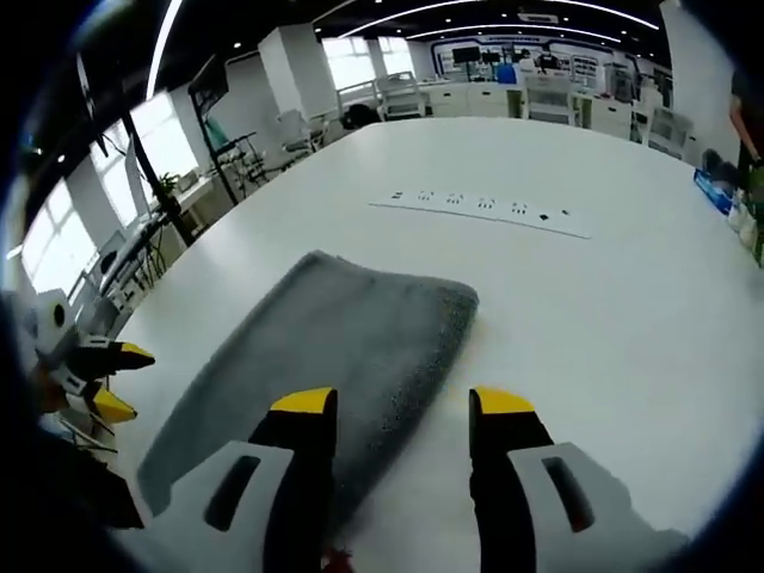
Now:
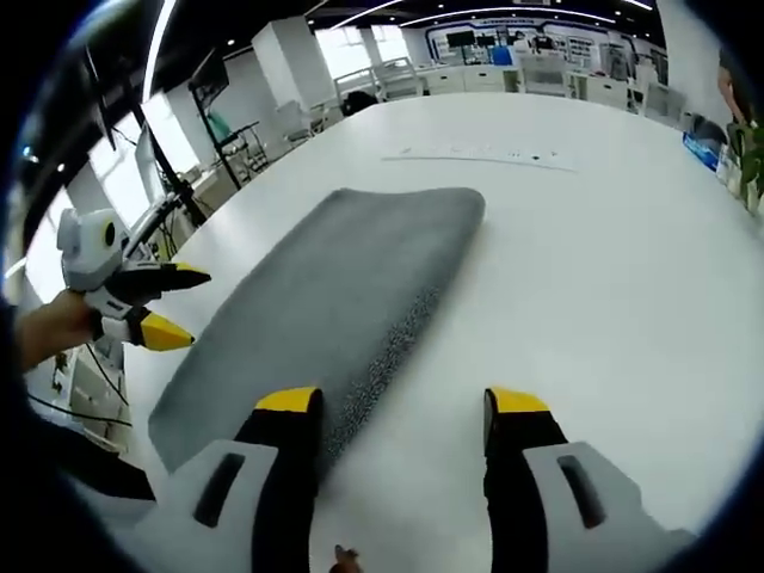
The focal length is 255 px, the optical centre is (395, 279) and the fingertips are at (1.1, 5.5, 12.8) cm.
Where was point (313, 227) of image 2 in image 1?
[287, 296]
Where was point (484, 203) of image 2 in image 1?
[476, 301]
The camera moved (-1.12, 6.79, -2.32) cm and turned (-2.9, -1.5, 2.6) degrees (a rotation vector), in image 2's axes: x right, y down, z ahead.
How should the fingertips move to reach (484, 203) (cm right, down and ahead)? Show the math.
In image 1: (476, 301)
Lens distortion: too large to triangulate
Estimated depth ≈ 19.7 cm
Right of the camera ≈ 7.4 cm
Down from the camera ≈ -6.3 cm
Offset = (right, down, depth) − fingertips = (7.4, -6.3, 19.7) − (1.1, 5.5, 12.8) = (6.3, -11.8, 6.9) cm
Would the fingertips close on that exact spot? no
